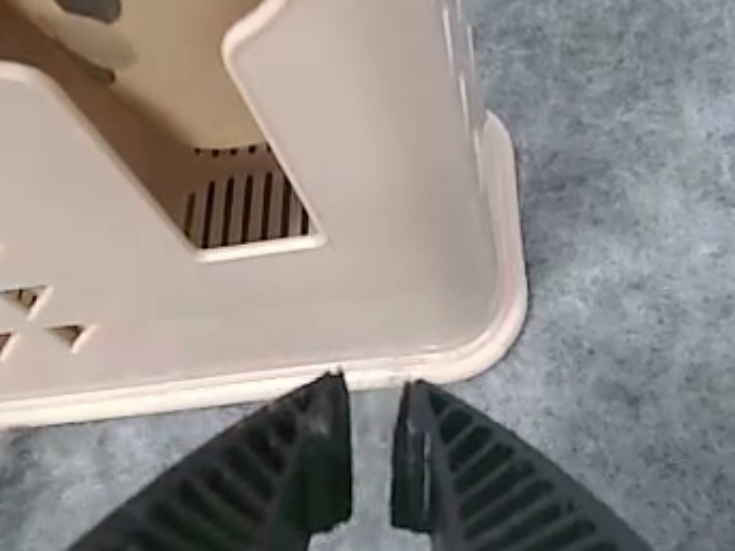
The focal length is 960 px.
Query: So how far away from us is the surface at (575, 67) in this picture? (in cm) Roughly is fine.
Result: 22
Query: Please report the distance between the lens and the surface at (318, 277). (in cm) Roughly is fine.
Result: 17
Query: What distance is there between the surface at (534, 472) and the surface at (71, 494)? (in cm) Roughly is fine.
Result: 12
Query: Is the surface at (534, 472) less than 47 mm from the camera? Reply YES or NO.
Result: NO
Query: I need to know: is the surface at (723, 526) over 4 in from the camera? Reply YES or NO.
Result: YES
